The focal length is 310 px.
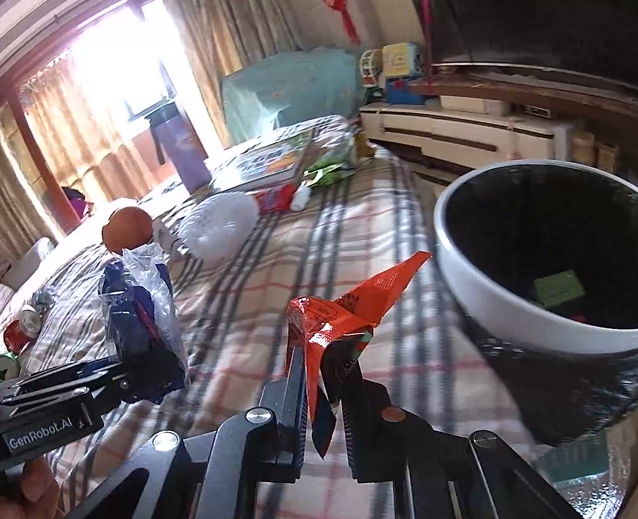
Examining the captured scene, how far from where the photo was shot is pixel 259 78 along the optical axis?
182.7 centimetres

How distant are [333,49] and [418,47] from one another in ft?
2.40

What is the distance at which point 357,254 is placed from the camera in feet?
0.77

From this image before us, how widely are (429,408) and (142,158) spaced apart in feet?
13.37

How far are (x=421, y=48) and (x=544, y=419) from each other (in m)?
1.68

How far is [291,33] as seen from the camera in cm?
217.3

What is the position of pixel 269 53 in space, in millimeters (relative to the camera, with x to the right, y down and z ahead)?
(-424, -1792, 2195)

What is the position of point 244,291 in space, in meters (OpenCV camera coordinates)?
(-0.060, 0.026, 0.243)

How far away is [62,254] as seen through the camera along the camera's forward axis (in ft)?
4.75

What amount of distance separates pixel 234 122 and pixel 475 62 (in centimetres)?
175.9

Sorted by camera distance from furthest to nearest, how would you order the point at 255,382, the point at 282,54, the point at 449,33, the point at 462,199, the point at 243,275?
the point at 282,54, the point at 449,33, the point at 243,275, the point at 462,199, the point at 255,382

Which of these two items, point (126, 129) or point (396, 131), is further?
point (126, 129)

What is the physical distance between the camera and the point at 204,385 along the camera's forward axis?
0.18 m

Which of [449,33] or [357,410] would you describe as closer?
[357,410]

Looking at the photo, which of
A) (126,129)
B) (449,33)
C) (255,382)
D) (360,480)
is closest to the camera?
(360,480)

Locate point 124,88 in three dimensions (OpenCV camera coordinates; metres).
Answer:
(-2.346, -2.125, 2.723)

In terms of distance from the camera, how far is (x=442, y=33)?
1.06 metres

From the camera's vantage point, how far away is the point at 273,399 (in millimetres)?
87

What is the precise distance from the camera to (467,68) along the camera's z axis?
1.10m

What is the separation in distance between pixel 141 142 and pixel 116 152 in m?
0.34

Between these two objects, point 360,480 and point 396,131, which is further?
point 396,131

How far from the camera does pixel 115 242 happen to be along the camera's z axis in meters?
0.41

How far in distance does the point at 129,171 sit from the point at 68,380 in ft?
12.98
